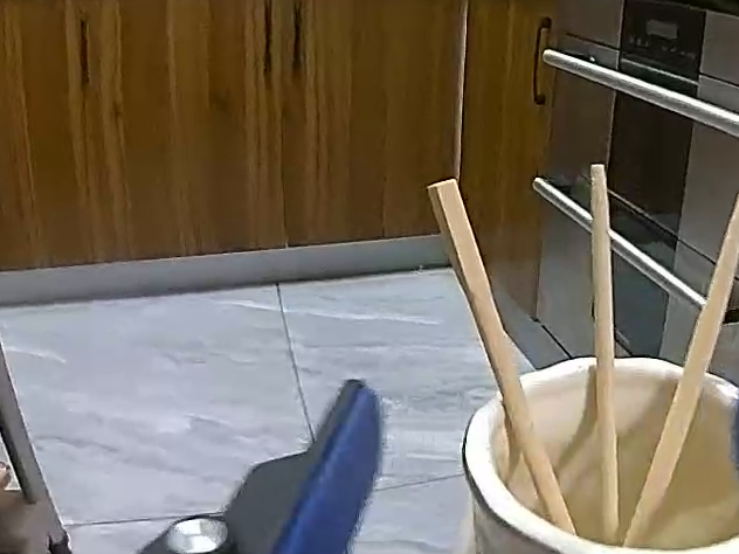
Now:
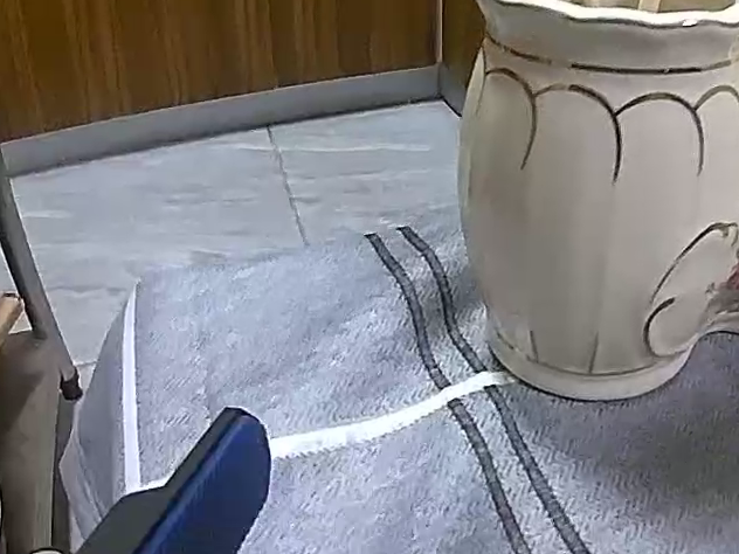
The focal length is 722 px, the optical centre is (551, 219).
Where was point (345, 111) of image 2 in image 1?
[355, 275]
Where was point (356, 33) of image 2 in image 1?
[368, 196]
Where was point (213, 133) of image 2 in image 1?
[219, 287]
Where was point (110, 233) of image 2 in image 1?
[108, 384]
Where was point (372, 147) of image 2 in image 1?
[380, 317]
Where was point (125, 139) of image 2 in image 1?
[130, 284]
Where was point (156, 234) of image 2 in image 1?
[154, 392]
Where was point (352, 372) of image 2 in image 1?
out of view
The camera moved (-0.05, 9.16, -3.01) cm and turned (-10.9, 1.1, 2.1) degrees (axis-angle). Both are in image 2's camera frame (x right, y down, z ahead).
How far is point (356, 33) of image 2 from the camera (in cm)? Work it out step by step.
Same point in image 1: (368, 196)
Lens distortion: too large to triangulate
Depth ≈ 158.3 cm
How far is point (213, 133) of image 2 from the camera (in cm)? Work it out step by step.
Same point in image 1: (219, 287)
Lens distortion: too large to triangulate
Depth ≈ 152.9 cm
